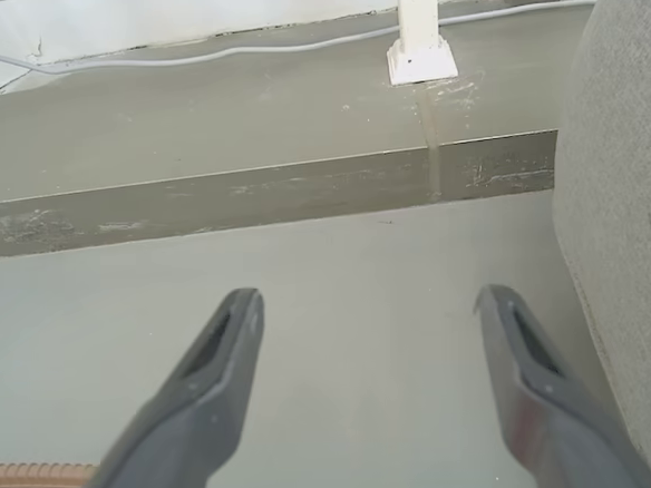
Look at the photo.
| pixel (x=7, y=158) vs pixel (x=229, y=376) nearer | pixel (x=229, y=376) |
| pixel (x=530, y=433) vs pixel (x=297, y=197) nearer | pixel (x=530, y=433) |
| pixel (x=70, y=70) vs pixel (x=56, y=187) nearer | pixel (x=56, y=187) |
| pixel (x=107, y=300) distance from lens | 21.8 inches |
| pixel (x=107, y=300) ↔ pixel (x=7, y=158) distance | 8.9 inches |
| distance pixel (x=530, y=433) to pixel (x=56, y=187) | 23.2 inches |
